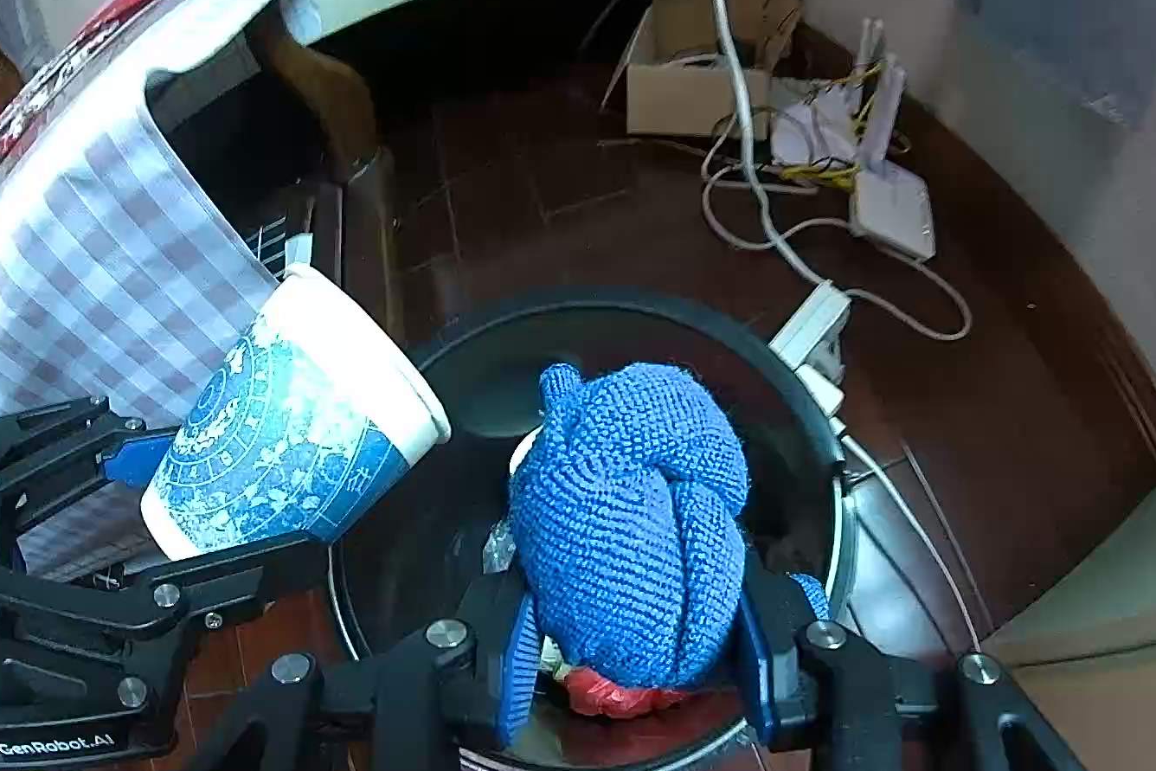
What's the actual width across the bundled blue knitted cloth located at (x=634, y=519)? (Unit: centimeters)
Somewhere near 4.0 centimeters.
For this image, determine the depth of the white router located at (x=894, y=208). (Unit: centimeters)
About 56.0 centimeters from the camera.
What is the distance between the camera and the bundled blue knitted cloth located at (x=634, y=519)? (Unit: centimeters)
Approximately 8.3 centimeters.
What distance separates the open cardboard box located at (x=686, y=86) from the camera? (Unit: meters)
I'd say 0.620 meters.
